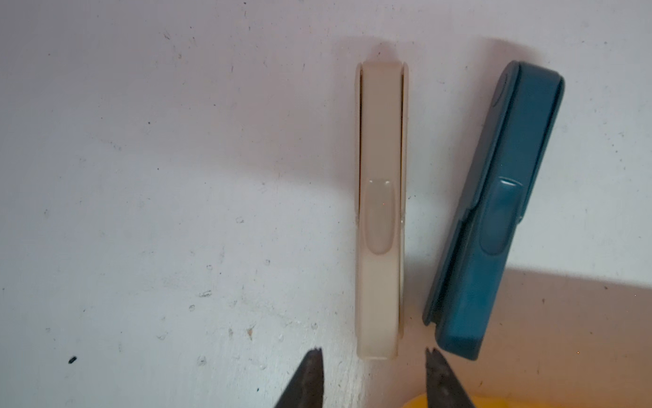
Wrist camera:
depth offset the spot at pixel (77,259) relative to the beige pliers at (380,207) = 7 cm
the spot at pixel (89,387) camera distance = 22 cm
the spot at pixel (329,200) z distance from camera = 19 cm
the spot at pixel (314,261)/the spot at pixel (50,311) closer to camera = The spot at pixel (314,261)
